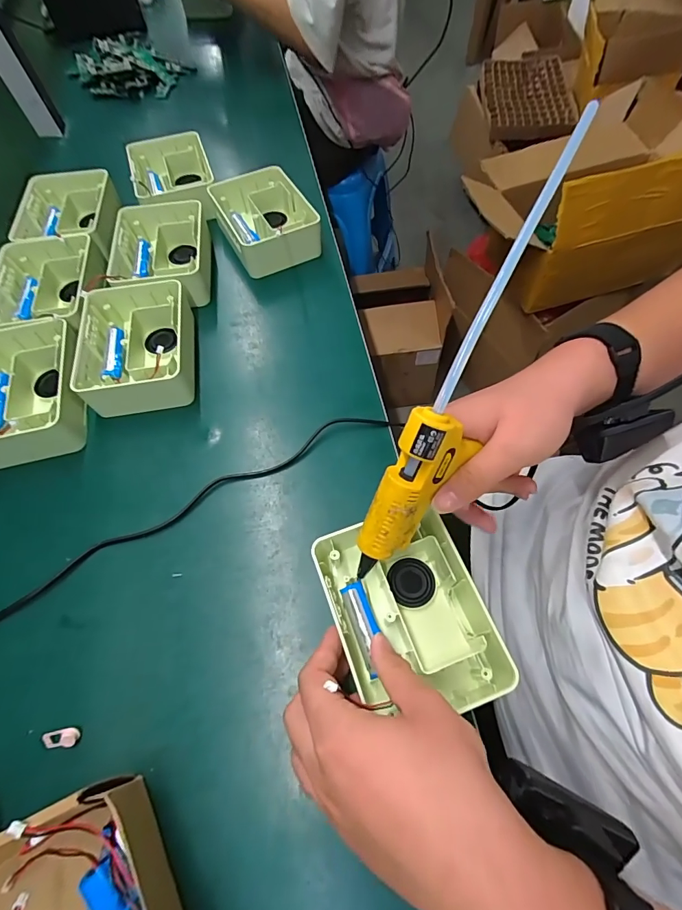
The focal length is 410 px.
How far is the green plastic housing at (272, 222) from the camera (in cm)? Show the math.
Opposite edges: (250, 172), (285, 270)
Real size: about 13.8 cm
Apparent size = sqrt((285 - 250)^2 + (270 - 172)^2) = 104 px
Distance from the camera = focal length * real size / apparent size = 410 * 13.8 / 104 = 54.4 cm
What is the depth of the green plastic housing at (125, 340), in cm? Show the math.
Opposite edges: (132, 282), (132, 414)
Real size: about 14.3 cm
Apparent size = 414 - 282 = 132 px
Distance from the camera = focal length * real size / apparent size = 410 * 14.3 / 132 = 44.4 cm
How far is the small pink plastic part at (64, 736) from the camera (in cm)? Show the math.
Opposite edges: (42, 742), (81, 733)
Real size: about 2.9 cm
Apparent size = sqrt((81 - 42)^2 + (742 - 733)^2) = 40 px
Distance from the camera = focal length * real size / apparent size = 410 * 2.9 / 40 = 29.7 cm
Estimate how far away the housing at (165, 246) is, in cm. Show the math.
Opposite edges: (192, 200), (193, 307)
Real size: about 13.4 cm
Apparent size = sqrt((193 - 192)^2 + (307 - 200)^2) = 107 px
Distance from the camera = focal length * real size / apparent size = 410 * 13.4 / 107 = 51.3 cm
